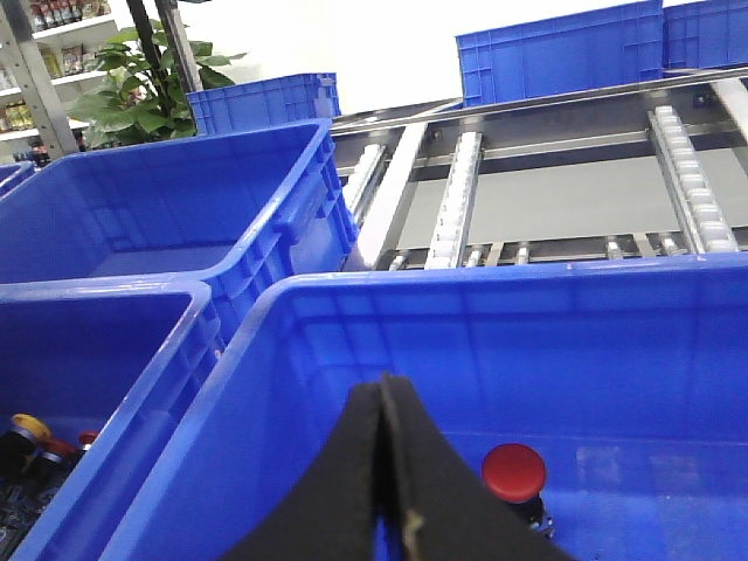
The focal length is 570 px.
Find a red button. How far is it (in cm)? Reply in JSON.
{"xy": [512, 470], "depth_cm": 35.7}
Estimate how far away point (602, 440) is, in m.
0.437
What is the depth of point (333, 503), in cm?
7.3
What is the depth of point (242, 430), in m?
0.361
